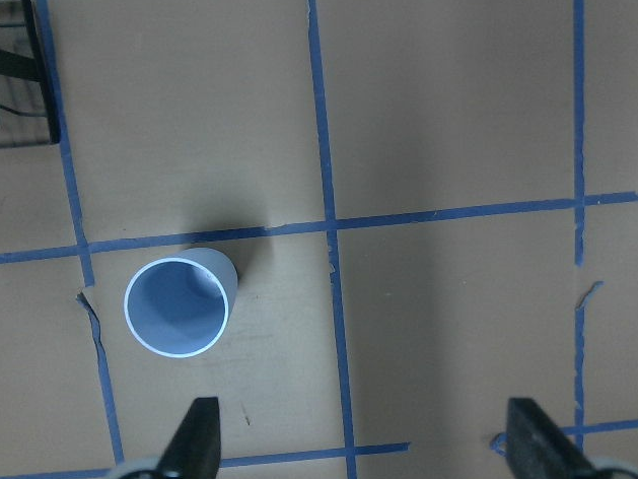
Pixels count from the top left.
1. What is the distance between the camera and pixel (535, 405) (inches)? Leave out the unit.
5.4
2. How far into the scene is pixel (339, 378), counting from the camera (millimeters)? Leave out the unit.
480
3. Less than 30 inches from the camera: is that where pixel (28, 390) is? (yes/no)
yes
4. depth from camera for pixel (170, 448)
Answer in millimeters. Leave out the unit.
117
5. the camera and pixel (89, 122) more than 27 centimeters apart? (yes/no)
yes
